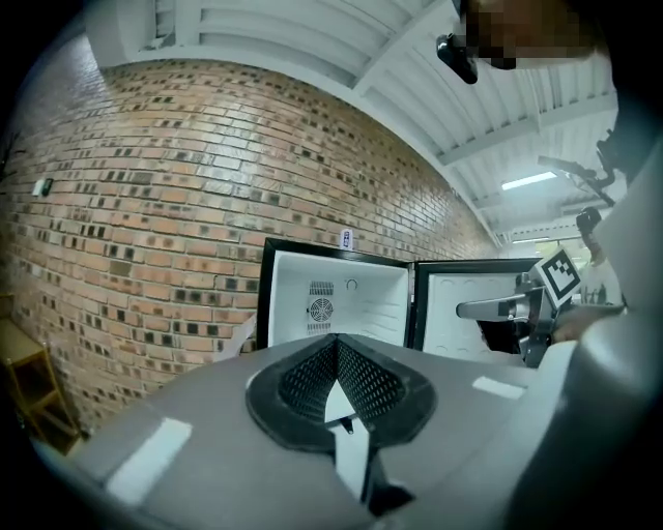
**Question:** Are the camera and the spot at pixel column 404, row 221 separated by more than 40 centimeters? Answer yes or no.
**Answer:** Yes

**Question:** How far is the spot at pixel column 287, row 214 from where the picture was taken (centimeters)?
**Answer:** 64 centimeters

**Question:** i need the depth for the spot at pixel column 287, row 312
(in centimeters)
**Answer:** 48 centimeters

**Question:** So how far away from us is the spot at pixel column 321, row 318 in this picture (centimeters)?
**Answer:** 53 centimeters

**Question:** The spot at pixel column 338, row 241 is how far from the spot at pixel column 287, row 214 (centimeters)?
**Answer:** 27 centimeters

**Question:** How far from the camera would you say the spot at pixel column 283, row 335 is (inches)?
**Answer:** 18 inches

